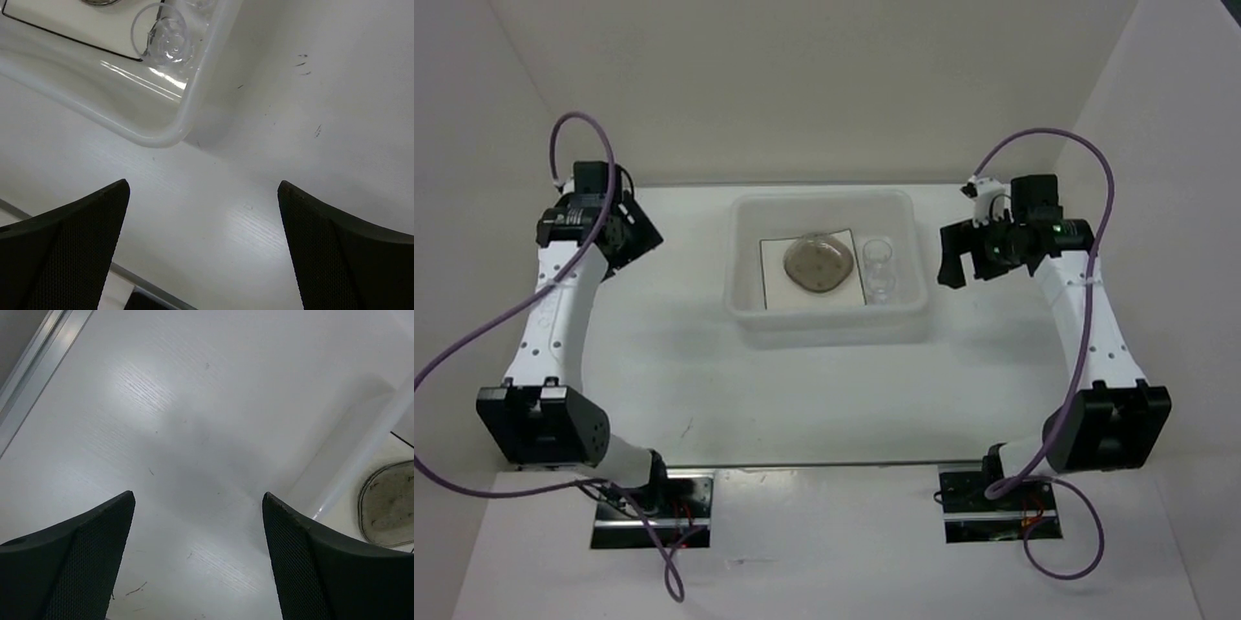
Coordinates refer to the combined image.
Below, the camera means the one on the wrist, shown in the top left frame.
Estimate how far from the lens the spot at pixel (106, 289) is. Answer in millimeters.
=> Around 420 mm.
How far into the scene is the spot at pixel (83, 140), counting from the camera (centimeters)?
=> Around 38.6 cm.
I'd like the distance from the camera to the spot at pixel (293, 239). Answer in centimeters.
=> Around 12.2 cm.
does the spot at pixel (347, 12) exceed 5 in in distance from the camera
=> Yes.
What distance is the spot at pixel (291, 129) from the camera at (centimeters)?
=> Around 33.4 cm.
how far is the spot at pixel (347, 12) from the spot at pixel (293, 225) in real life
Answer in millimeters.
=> Around 298 mm.
